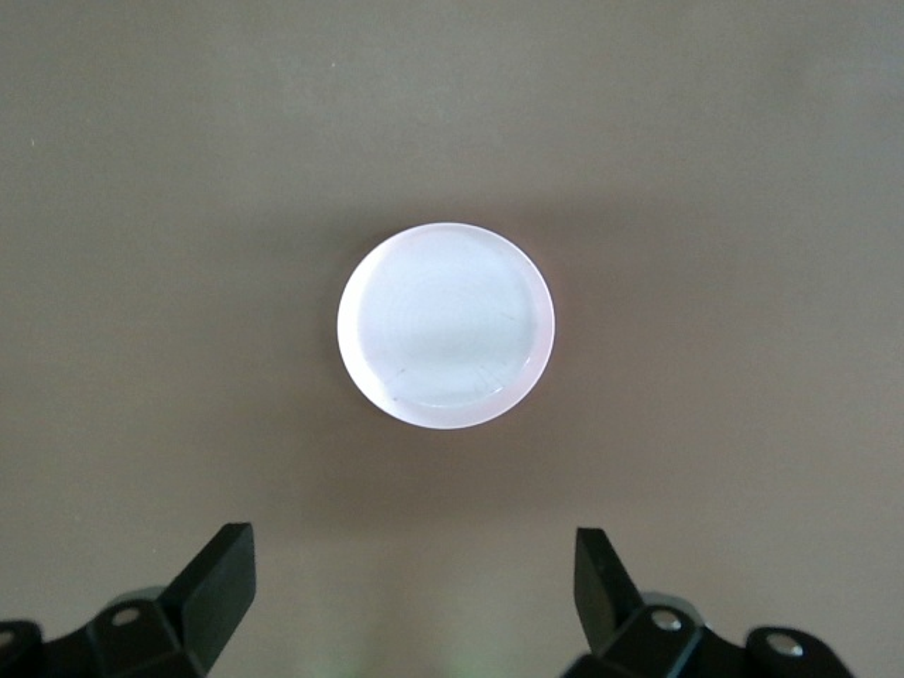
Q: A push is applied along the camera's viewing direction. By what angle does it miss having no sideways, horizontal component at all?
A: About 19°.
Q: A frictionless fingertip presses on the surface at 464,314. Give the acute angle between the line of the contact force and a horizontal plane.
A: About 89°.
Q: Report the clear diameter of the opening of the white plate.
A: About 0.18m.
